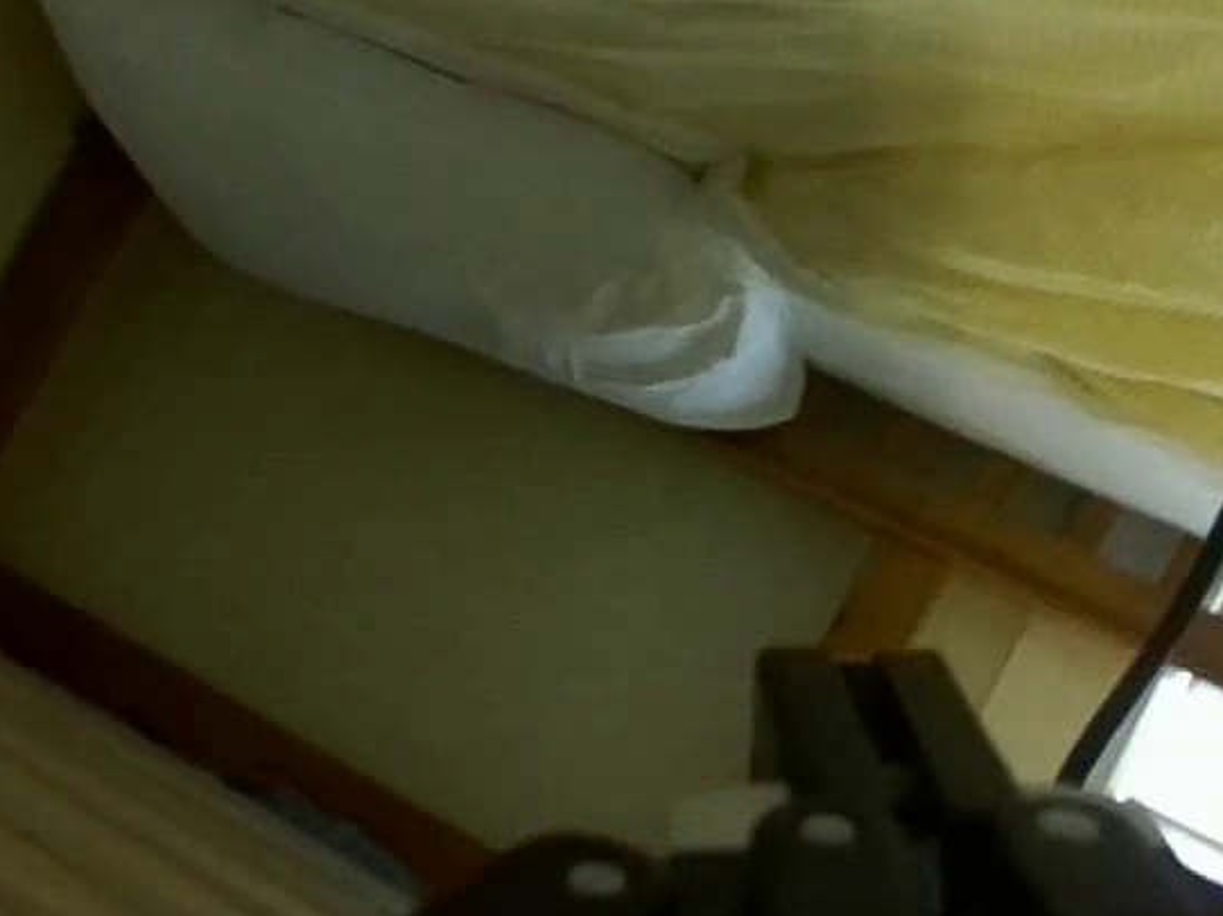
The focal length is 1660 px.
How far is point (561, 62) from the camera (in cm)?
112.9
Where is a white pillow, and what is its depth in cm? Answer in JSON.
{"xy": [389, 186], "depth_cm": 127.9}
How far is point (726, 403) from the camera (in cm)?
136.1
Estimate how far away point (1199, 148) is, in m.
0.807
